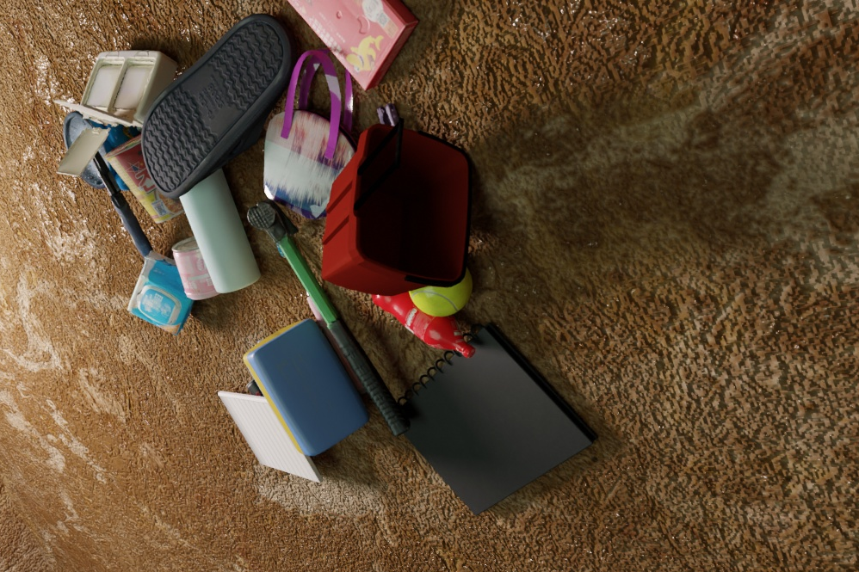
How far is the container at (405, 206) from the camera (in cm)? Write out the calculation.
Endpoints: (397, 120), (397, 294)
Physical size ≈ 16.1 cm
Size in pixels = 294 - 120 = 174 px
Focal length ≈ 790 px
Depth = focal length · physical size / size in pixels = 790 · 16.1 / 174 = 73.1 cm
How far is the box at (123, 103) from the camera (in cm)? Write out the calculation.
Endpoints: (166, 55), (58, 172)
Physical size ≈ 20.3 cm
Size in pixels = √((166 - 58)² + (172 - 55)²) = 159 px
Depth = focal length · physical size / size in pixels = 790 · 20.3 / 159 = 100.9 cm
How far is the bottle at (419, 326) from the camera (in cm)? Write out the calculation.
Endpoints: (371, 296), (474, 351)
Physical size ≈ 12.8 cm
Size in pixels = √((474 - 371)² + (351 - 296)²) = 117 px
Depth = focal length · physical size / size in pixels = 790 · 12.8 / 117 = 86.4 cm
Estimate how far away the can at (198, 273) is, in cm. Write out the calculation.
Endpoints: (179, 241), (205, 299)
Physical size ≈ 9.0 cm
Size in pixels = √((205 - 179)² + (299 - 241)²) = 64 px
Depth = focal length · physical size / size in pixels = 790 · 9.0 / 64 = 111.1 cm
